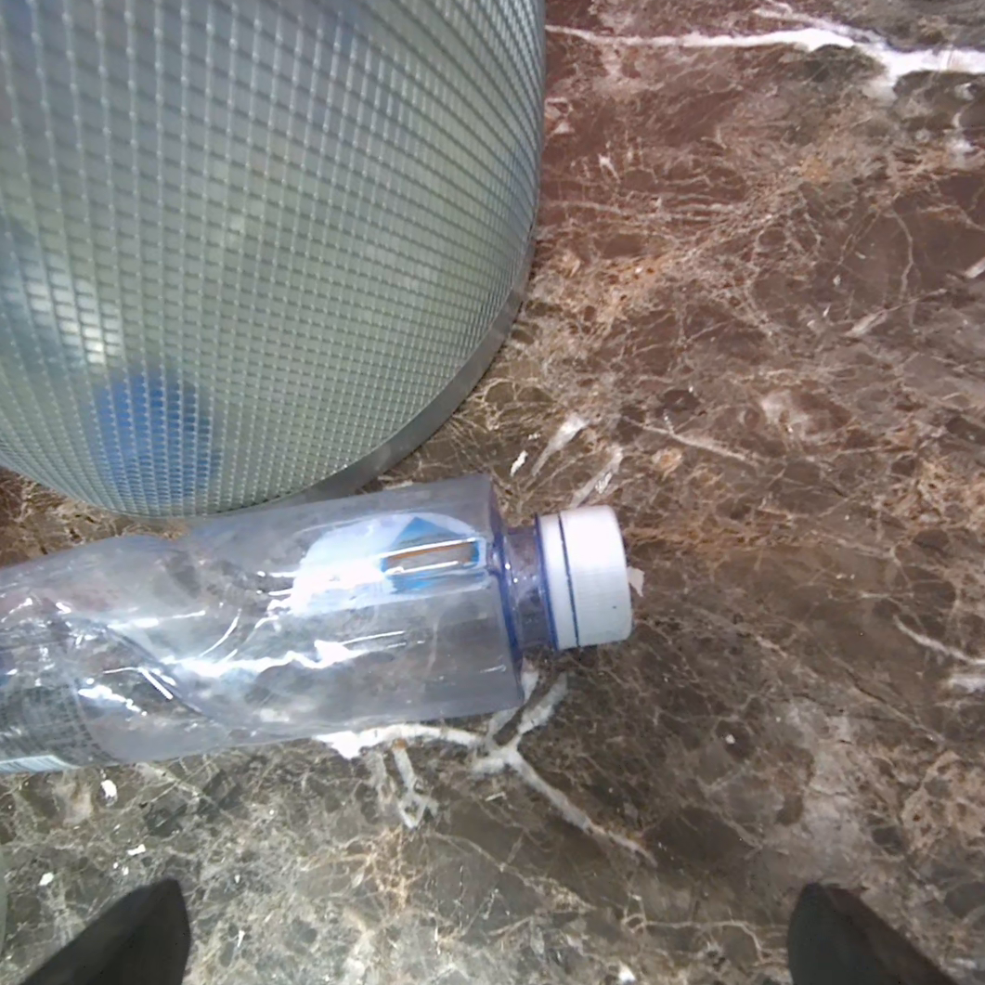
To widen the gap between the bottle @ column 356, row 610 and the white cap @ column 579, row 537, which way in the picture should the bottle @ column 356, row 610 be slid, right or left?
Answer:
Left.
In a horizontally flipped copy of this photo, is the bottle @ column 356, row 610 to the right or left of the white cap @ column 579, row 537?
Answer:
Right.
